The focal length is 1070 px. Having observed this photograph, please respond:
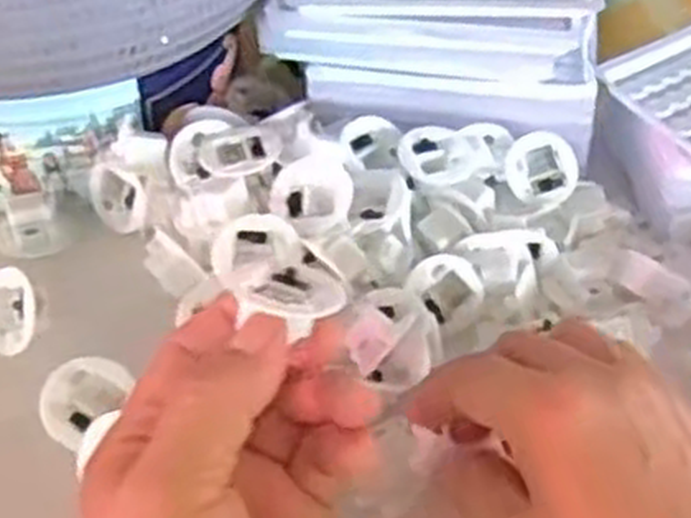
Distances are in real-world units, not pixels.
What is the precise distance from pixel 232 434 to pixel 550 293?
19.7 cm

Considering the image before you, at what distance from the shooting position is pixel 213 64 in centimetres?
50.1

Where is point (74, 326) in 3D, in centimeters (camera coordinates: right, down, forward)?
(-10.7, 2.7, 43.8)

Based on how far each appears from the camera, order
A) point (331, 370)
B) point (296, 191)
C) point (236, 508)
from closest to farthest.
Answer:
point (236, 508) < point (331, 370) < point (296, 191)

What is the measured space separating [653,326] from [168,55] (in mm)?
224

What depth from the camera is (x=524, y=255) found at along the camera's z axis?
43.4 cm

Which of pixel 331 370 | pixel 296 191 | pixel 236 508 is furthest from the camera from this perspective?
pixel 296 191

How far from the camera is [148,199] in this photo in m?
0.461

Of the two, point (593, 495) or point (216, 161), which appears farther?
point (216, 161)

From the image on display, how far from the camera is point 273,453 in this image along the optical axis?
1.061 feet

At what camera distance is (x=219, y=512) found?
27.6 cm

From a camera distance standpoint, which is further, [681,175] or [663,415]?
[681,175]

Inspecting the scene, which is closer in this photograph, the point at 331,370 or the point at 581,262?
the point at 331,370

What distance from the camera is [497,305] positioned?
0.432 metres

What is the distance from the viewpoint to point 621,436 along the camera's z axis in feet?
0.962

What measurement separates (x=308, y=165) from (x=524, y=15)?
109 millimetres

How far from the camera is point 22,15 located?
395 millimetres

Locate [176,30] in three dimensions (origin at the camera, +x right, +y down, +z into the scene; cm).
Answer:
(-6.4, -8.8, 41.8)

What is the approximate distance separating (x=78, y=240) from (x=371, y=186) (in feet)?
0.419

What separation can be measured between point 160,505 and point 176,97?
0.254 m

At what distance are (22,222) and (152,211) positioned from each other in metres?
0.054

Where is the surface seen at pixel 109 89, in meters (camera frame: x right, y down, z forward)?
(-0.098, -0.071, 0.458)

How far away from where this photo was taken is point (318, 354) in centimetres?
31.8
